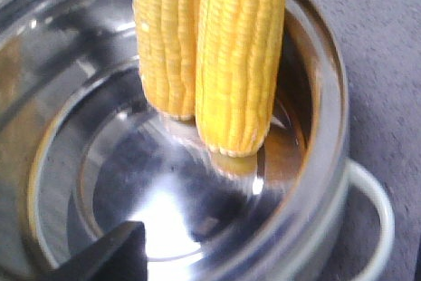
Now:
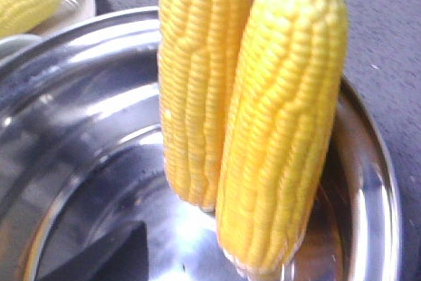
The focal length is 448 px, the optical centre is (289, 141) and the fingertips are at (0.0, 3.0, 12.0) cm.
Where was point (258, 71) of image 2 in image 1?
out of view
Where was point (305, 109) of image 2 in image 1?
out of view
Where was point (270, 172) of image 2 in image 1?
[241, 51]
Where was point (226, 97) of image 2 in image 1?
[194, 2]
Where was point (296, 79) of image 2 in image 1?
out of view
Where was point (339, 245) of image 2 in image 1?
[299, 128]
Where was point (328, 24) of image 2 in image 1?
out of view
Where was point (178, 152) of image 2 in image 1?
[157, 61]
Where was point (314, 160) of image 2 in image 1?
[274, 40]
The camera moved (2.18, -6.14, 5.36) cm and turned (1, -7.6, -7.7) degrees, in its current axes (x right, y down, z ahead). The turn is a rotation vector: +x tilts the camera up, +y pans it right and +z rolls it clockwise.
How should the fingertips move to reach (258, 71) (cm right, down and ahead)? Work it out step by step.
Same point in image 1: out of view, so can't triangulate
Depth by eye ≈ 18.0 cm
Right of the camera = (x - centre x) · depth / focal length = (258 - 289) · 18.0 / 448 = -1.2 cm
Down from the camera = (y - centre y) · depth / focal length = (71 - 141) · 18.0 / 448 = -2.8 cm
Offset = (right, down, depth) - fingertips = (-1.2, -2.8, 18.0) - (0.0, 3.0, 12.0) = (-1.2, -5.8, 6.0) cm
If I closed now, would that point be between the fingertips? no
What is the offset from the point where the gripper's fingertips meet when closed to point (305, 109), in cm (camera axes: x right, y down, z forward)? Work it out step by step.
Same point in image 1: out of view, so can't triangulate
Depth by eye ≈ 18.5 cm
Right of the camera = (x - centre x) · depth / focal length = (305 - 289) · 18.5 / 448 = 0.7 cm
Down from the camera = (y - centre y) · depth / focal length = (109 - 141) · 18.5 / 448 = -1.3 cm
Offset = (right, down, depth) - fingertips = (0.7, -1.3, 18.5) - (0.0, 3.0, 12.0) = (0.7, -4.3, 6.5) cm
If I closed now, would that point be between the fingertips? no
